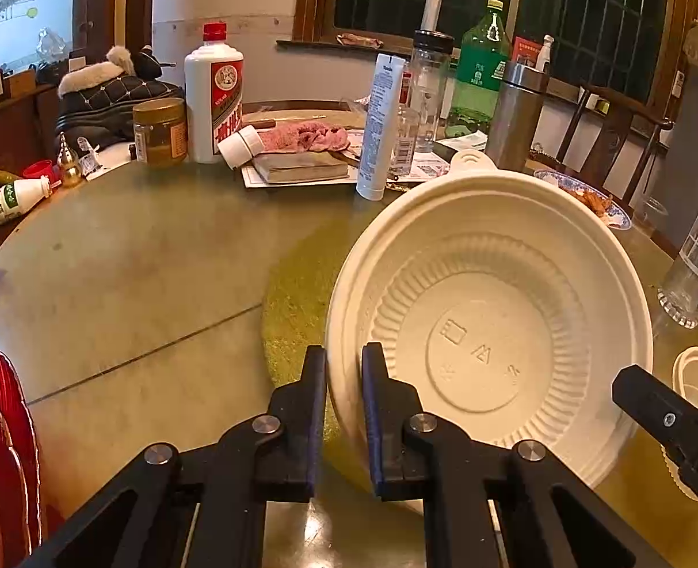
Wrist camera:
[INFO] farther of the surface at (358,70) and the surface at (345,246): the surface at (358,70)
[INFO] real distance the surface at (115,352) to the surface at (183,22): 73.7 inches
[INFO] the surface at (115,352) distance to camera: 8.8 inches
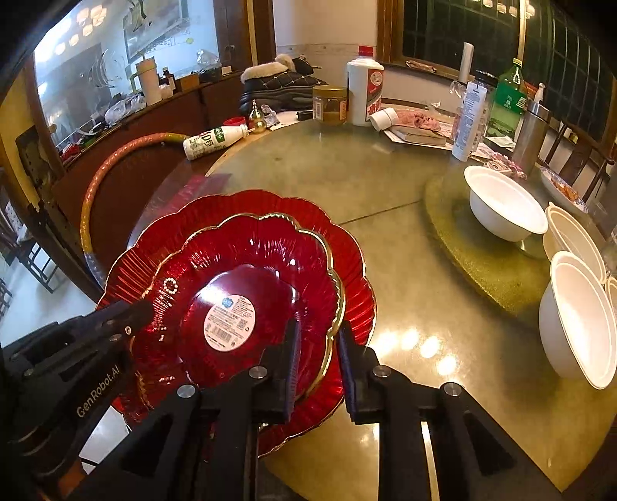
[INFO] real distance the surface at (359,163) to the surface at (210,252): 11.4 inches
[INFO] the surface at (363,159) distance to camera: 14.8 inches
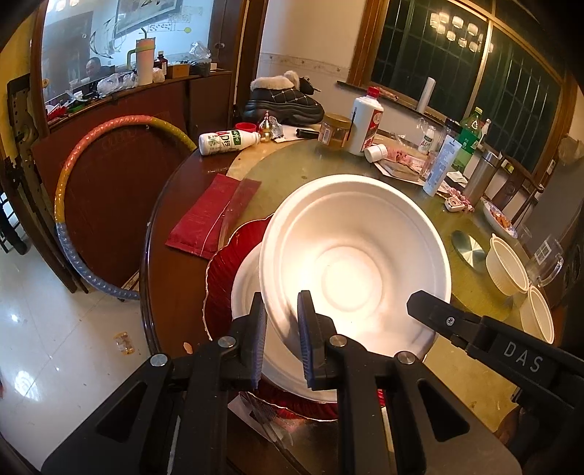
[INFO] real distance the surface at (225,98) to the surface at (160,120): 24.6 inches
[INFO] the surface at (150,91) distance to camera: 31.1 inches
